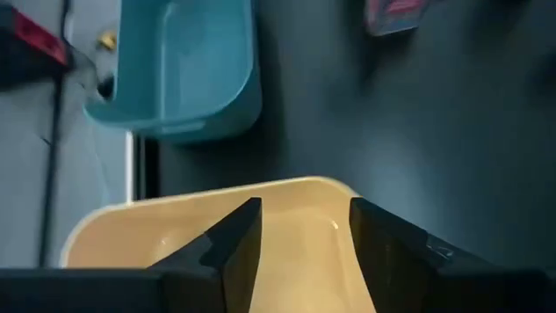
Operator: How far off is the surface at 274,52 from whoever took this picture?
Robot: I'd estimate 400 mm.
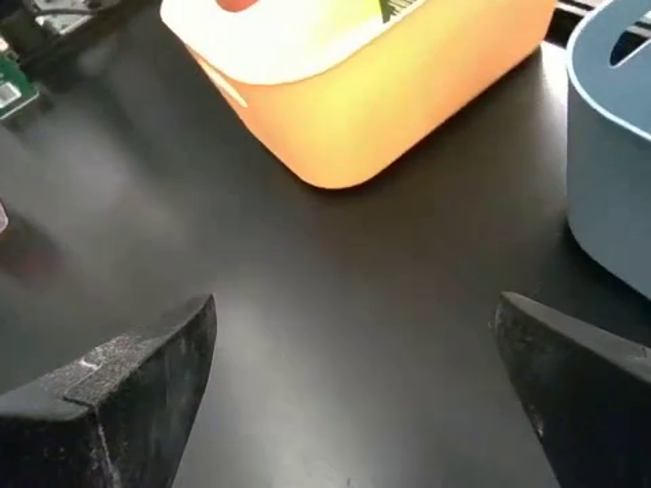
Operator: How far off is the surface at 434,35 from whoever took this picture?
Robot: I'd estimate 251 mm.
